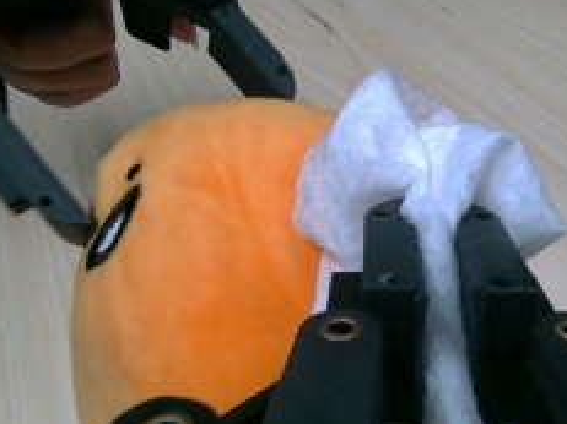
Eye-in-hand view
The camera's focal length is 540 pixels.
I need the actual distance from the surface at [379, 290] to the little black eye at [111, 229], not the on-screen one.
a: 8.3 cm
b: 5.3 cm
a
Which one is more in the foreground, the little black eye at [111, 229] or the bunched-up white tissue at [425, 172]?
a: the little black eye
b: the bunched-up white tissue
b
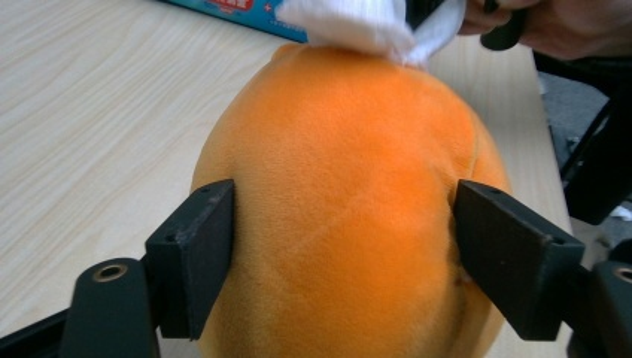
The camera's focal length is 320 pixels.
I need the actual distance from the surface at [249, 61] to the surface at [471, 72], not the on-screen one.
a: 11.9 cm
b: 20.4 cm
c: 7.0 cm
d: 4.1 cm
b
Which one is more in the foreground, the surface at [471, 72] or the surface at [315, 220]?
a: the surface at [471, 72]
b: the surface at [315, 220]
b
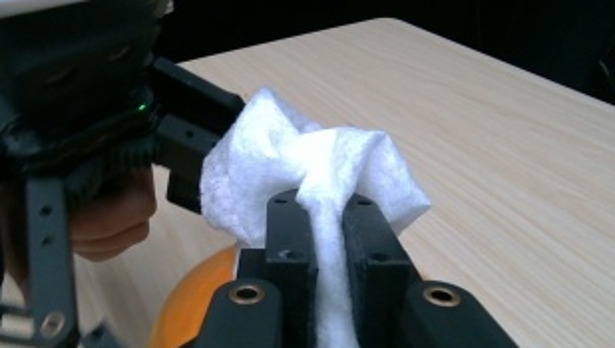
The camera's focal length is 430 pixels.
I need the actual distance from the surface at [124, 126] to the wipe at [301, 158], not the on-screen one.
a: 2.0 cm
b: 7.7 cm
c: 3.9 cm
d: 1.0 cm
b
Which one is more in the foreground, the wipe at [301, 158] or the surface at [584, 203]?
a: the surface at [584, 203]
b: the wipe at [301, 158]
b
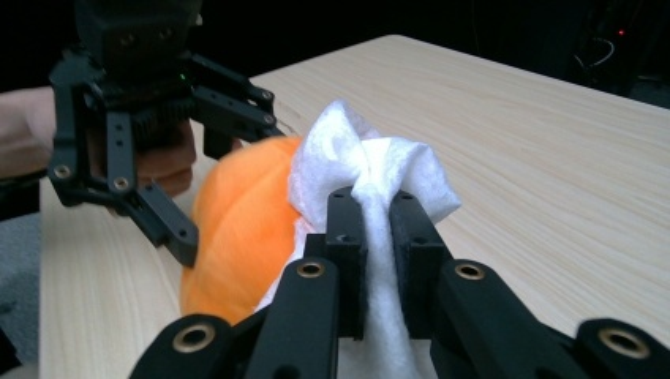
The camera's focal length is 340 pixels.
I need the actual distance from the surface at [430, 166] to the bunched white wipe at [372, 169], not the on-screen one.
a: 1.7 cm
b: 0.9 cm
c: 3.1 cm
c
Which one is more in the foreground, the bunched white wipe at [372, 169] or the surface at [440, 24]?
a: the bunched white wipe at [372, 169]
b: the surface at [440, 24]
a
